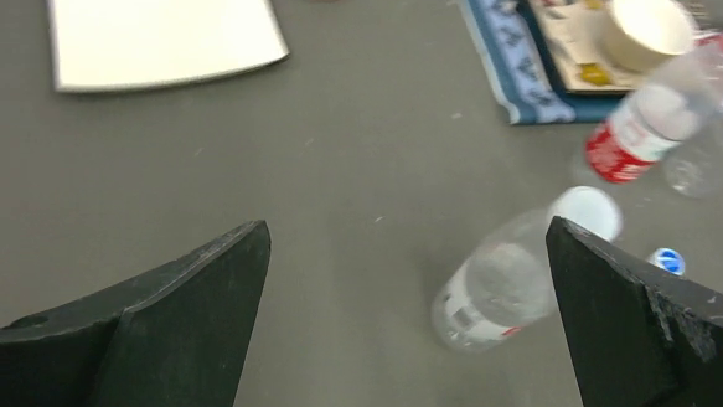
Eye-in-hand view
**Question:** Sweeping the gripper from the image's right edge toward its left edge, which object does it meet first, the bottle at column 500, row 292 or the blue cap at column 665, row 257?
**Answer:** the blue cap

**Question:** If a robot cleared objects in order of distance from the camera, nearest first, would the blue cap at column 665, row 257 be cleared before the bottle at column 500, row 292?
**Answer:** no

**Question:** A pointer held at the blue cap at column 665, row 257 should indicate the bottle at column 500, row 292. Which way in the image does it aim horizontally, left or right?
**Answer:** left

